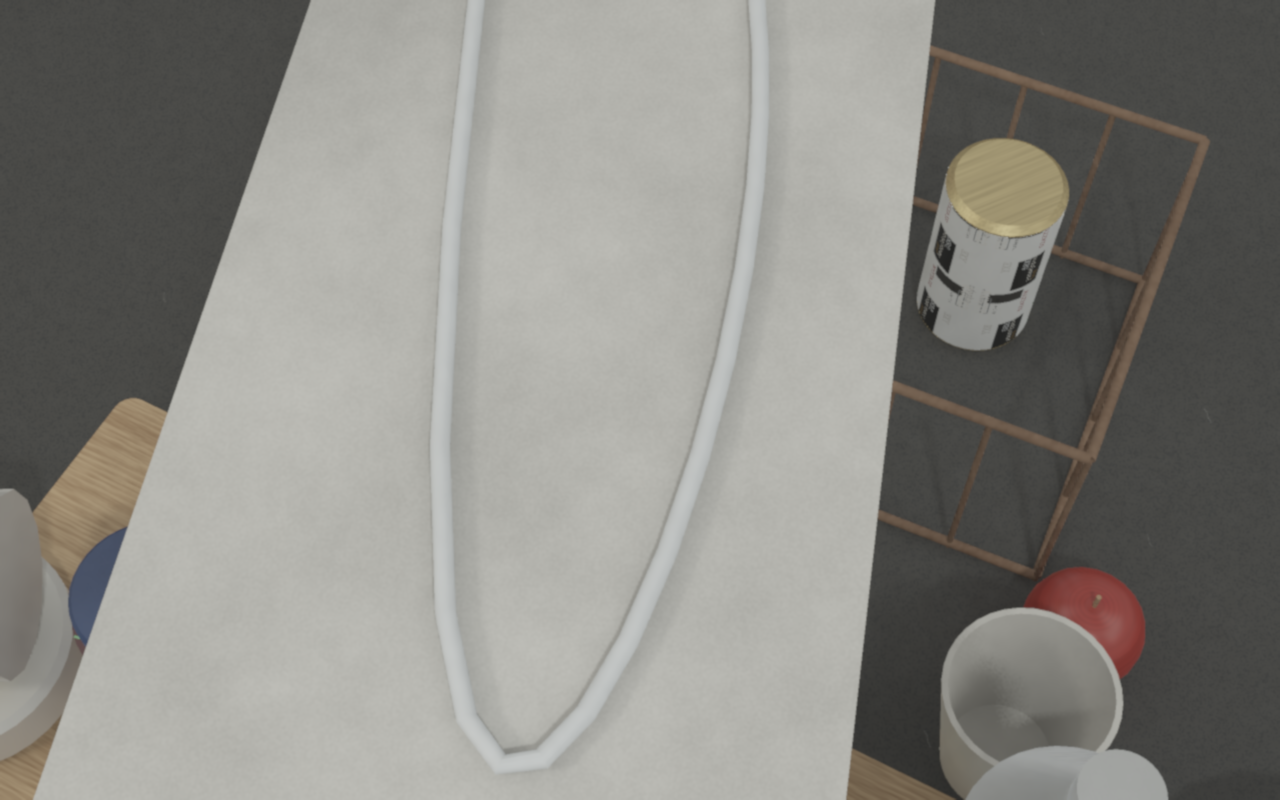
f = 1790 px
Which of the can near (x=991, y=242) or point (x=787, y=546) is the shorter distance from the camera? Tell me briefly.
Point (x=787, y=546) is nearer the lens.
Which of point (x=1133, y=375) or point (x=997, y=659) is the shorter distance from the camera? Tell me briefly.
Point (x=997, y=659) is nearer the lens.
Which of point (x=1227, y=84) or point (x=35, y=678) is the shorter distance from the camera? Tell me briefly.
Point (x=35, y=678) is nearer the lens.
